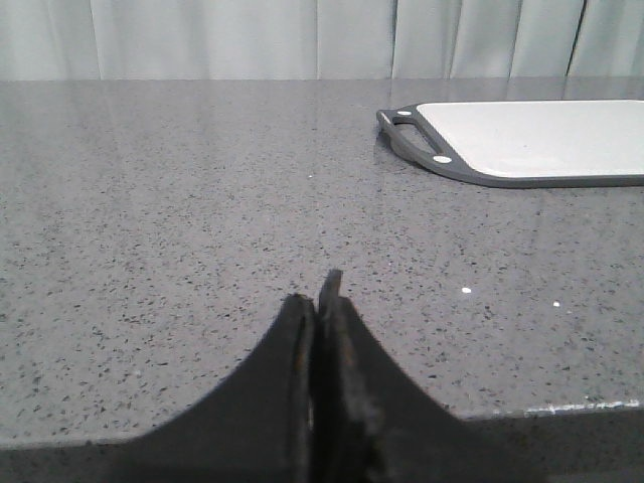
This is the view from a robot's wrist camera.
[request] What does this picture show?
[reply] It shows a mostly empty speckled countertop with a white, dark-edged board at the back right and my dark gripper in the foreground.
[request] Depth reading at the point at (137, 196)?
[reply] around 360 mm
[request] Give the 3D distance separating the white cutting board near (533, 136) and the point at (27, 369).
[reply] around 445 mm
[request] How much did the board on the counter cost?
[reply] I can't tell its price from a photo.
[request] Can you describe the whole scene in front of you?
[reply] I see a speckled grey countertop with a white board with dark grey edging and a handle opening lying toward the back right. Behind the counter is a pale, panelled surface with vertical grooves. My dark gripper is at the bottom of the view, near the counter's front edge.
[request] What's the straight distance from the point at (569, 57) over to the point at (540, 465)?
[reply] around 736 mm
